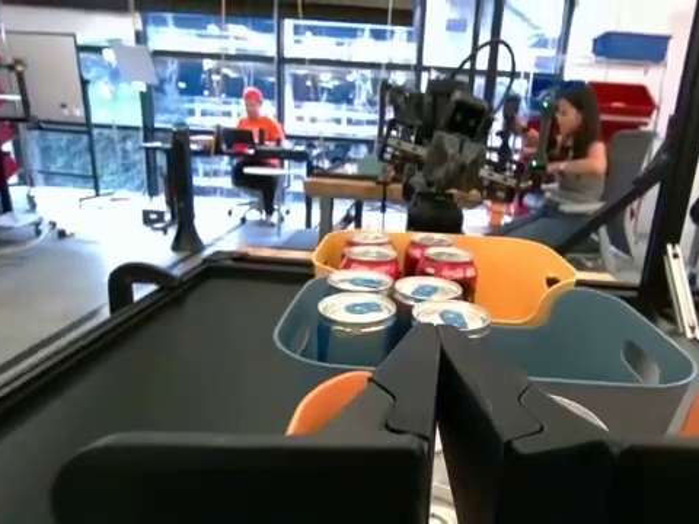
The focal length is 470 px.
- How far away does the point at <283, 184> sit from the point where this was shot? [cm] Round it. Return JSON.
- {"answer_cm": 392}
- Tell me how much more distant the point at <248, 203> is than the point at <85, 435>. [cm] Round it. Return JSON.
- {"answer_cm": 361}
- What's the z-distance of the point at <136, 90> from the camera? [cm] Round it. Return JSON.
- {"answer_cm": 393}
